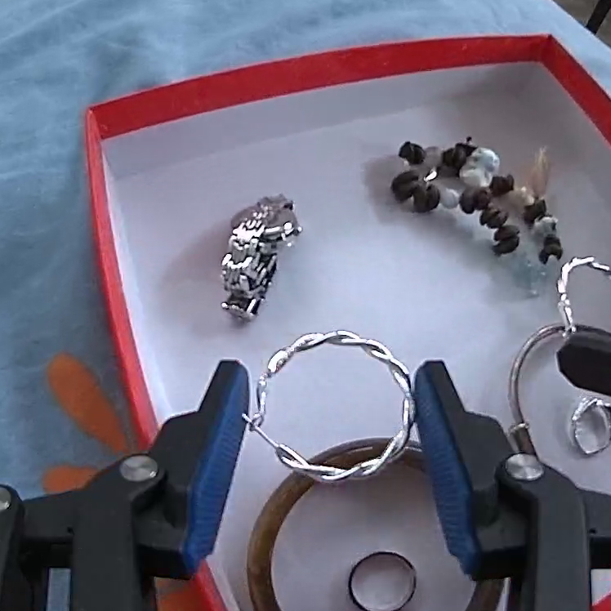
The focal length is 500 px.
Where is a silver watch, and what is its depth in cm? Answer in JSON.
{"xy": [259, 251], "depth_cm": 16.1}
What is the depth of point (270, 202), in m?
0.175
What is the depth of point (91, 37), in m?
0.226
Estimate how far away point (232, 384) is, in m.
0.105
